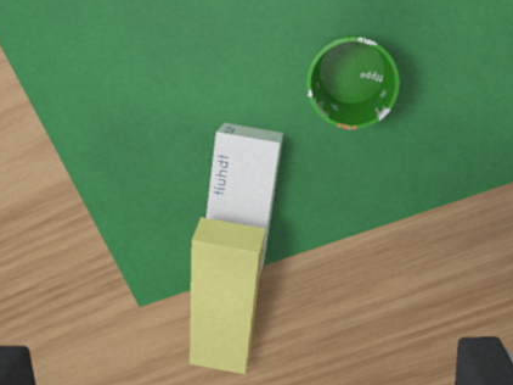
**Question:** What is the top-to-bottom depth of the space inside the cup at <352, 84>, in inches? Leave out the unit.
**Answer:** 1.9

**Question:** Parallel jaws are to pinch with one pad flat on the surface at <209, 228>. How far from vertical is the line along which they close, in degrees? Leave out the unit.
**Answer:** 71

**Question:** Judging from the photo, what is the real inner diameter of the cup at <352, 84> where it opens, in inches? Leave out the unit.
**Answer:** 2.0

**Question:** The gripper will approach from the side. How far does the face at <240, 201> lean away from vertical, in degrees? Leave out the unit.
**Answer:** 90

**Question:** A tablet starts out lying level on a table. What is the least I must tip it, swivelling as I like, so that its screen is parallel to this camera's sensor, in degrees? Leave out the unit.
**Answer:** 22

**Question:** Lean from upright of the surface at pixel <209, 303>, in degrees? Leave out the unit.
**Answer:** 71

